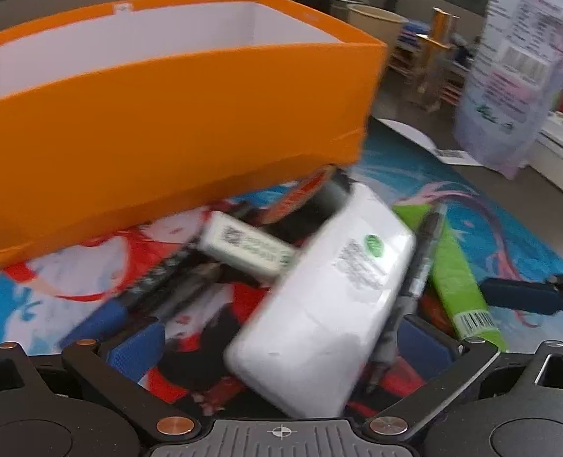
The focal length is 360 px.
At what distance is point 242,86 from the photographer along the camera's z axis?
0.600 ft

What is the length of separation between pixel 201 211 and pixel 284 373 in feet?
0.430

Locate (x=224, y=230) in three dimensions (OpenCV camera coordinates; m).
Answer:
(-0.027, 0.001, 0.170)

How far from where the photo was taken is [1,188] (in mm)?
143

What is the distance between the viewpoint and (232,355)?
5.19 inches

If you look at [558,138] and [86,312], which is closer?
[86,312]

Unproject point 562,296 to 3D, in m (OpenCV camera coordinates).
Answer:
(0.151, 0.037, 0.152)

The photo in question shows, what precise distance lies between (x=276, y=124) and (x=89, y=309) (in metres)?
0.150

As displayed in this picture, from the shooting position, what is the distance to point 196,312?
179mm

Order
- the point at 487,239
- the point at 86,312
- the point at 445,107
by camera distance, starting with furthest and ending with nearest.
the point at 445,107, the point at 487,239, the point at 86,312

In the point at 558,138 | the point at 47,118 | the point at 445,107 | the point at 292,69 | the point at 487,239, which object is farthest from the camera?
the point at 445,107

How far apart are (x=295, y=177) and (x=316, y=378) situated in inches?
6.22

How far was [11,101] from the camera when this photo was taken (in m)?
0.122

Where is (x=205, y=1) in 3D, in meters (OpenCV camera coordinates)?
(-0.076, -0.226, 0.306)

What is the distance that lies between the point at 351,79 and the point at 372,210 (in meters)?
0.091

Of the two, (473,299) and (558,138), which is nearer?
(473,299)

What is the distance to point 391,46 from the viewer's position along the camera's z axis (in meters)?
0.404

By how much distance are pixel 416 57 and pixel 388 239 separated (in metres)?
0.290

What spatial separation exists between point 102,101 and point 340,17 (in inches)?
18.72

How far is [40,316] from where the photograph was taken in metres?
0.161

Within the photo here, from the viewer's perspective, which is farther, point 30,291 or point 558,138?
point 558,138

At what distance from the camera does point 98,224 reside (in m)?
0.192

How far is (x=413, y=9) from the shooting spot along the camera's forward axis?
0.561 meters
